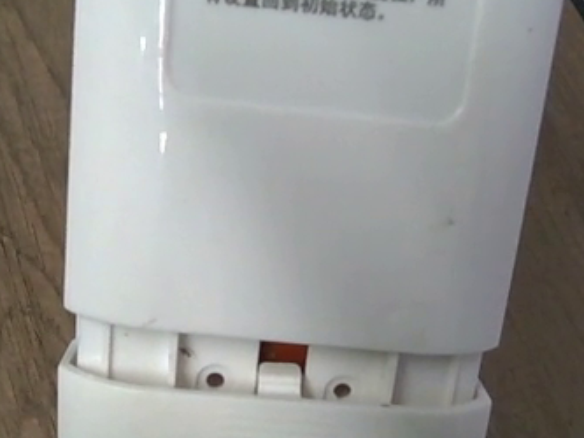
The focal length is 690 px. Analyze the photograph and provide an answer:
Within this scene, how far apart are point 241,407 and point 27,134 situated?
0.897 ft

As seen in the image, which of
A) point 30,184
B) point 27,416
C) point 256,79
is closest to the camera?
point 256,79

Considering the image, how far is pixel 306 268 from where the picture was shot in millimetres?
76

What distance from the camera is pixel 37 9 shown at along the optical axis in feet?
1.175

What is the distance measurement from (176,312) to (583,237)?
0.364 m

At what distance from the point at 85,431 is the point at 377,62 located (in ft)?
0.176

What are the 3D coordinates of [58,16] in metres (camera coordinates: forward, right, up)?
(0.360, -0.121, 0.105)

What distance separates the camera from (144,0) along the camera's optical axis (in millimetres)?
71

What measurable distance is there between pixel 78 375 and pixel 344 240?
3.5 cm

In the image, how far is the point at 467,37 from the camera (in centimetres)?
7.4

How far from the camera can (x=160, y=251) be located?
0.075m

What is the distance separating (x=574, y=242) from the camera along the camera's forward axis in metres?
0.389

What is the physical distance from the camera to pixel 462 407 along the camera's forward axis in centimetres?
8.3

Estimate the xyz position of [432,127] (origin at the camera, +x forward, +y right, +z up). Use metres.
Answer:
(0.075, 0.015, 0.010)

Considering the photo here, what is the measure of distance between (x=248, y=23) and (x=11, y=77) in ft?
0.965

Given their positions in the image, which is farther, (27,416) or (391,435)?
(27,416)

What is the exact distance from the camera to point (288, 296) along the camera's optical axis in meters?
0.077

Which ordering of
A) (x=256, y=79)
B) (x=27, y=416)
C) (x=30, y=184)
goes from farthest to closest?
(x=30, y=184), (x=27, y=416), (x=256, y=79)

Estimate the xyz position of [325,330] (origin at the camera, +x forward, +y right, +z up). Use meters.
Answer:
(0.078, 0.004, -0.013)

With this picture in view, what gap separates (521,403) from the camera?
323mm

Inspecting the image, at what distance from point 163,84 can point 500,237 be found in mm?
41

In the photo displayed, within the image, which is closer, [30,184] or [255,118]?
[255,118]

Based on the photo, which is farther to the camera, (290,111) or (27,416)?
(27,416)
